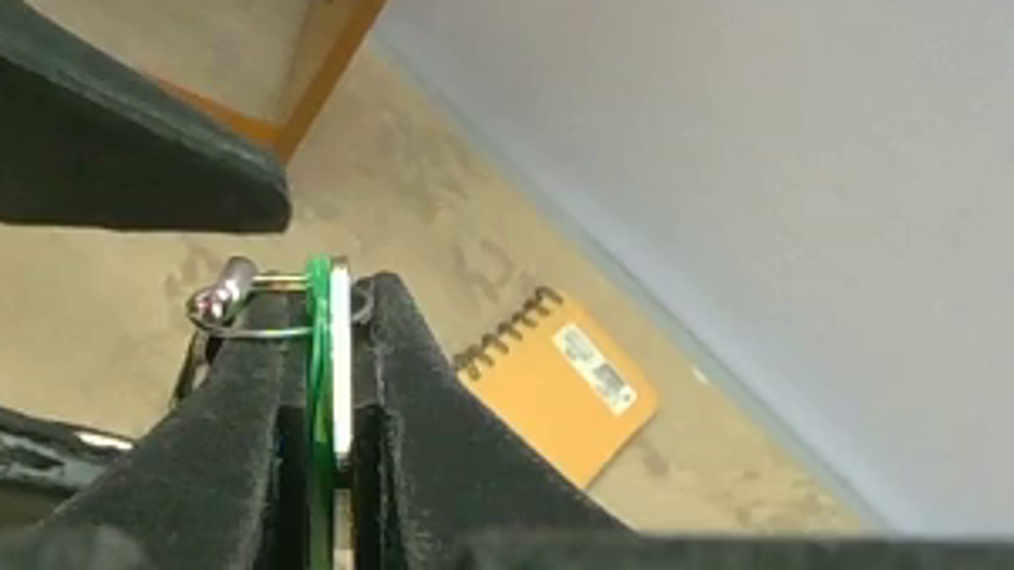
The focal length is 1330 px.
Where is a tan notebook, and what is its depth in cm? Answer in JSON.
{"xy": [547, 372], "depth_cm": 66.1}
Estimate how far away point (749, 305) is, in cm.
72.6
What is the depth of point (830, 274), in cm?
68.7
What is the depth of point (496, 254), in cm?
71.0
